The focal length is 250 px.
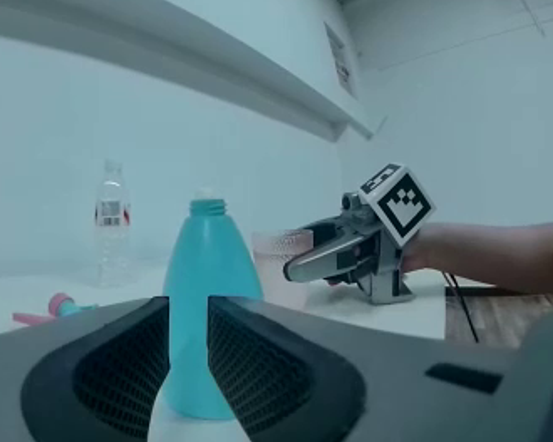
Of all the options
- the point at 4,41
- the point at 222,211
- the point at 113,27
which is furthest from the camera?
the point at 113,27

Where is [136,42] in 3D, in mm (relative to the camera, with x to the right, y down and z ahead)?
(-402, -556, 572)

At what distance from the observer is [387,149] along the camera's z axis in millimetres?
2375

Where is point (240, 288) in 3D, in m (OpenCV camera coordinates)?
(-0.021, 0.043, 0.158)

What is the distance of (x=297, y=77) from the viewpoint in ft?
3.66

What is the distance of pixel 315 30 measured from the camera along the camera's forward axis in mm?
1466

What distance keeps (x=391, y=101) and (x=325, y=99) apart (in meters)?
1.26

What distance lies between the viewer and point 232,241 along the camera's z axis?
163 mm

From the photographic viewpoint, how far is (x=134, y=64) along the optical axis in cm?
57.7

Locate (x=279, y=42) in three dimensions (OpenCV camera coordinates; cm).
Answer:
(5.9, -79.9, 100.3)

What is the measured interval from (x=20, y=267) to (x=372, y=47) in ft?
10.18

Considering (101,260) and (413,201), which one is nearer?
(413,201)

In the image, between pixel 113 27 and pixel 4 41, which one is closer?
pixel 4 41

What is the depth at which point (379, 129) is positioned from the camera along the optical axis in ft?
7.83

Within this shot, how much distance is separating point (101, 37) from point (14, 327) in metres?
0.75

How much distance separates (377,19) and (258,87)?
84.45 inches

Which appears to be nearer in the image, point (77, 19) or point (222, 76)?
point (77, 19)

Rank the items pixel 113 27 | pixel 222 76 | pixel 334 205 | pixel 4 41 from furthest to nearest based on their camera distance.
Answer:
1. pixel 334 205
2. pixel 222 76
3. pixel 113 27
4. pixel 4 41

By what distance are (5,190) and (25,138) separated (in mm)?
130

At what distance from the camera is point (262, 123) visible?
113.0cm

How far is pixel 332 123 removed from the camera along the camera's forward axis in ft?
6.23

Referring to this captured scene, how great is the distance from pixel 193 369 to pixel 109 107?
0.67 m

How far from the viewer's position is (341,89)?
167.9 centimetres
